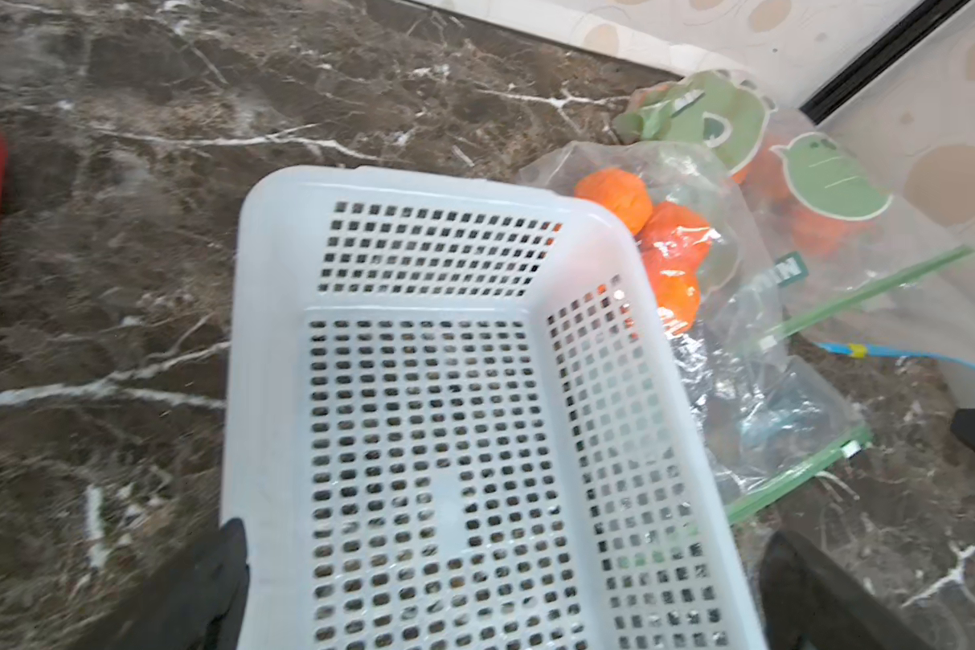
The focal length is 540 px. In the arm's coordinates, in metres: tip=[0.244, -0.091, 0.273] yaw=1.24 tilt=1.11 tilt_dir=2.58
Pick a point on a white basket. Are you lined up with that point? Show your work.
White basket: pixel (473, 492)
Spot straight below the gripper: (293, 612)
Gap right in the picture ≈ 0.105 m
Gap up in the picture ≈ 0.066 m
Picture right, in the arm's axes = (cos(yaw), sin(yaw)) = (cos(1.24), sin(1.24)) = (0.325, 0.946)
Picture up, in the arm's axes = (-sin(yaw), cos(yaw)) = (-0.946, 0.325)
Move = gap right × picture right + gap up × picture up = 0.105 × (0.325, 0.946) + 0.066 × (-0.946, 0.325) = (-0.028, 0.121) m
Goal = tip + move = (0.244, -0.091) + (-0.028, 0.121) = (0.216, 0.030) m
Length of the move = √((-0.028)² + 0.121²) = 0.124 m
Lined up (within 0.02 m)? 0.124 ≥ 0.02, so no
